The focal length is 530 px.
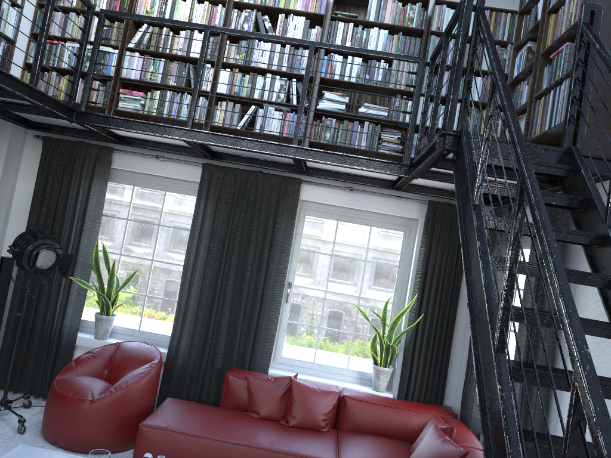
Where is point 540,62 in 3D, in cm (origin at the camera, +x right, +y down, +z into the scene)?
(154, -95, 345)

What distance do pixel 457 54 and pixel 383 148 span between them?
1.82 metres

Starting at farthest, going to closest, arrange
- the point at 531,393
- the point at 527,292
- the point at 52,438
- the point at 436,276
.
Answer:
the point at 436,276
the point at 52,438
the point at 527,292
the point at 531,393

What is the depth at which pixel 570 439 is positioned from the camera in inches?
44.7

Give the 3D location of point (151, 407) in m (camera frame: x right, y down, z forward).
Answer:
(-1.24, 1.60, 4.25)

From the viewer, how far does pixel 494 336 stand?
1.74 metres

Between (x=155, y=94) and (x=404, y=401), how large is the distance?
11.4ft

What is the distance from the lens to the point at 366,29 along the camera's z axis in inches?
187

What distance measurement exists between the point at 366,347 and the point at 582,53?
313 cm

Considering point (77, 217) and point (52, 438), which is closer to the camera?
point (52, 438)

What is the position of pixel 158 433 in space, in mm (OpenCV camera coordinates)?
(-1045, 1608, 3758)

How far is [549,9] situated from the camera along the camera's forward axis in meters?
3.43

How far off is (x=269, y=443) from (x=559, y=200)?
2.61 meters

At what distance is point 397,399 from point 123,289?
2.74 meters

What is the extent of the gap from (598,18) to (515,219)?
1.79 metres

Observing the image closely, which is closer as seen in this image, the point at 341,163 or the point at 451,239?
the point at 341,163

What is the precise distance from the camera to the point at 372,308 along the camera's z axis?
496 centimetres

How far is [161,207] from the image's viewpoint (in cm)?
511

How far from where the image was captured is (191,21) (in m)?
4.83

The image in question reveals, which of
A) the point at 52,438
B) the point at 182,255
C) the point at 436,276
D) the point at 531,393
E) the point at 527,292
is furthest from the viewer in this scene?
the point at 182,255

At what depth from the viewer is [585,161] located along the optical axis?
2.61m

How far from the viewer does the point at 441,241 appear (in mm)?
4731

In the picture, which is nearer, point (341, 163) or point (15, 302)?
point (341, 163)
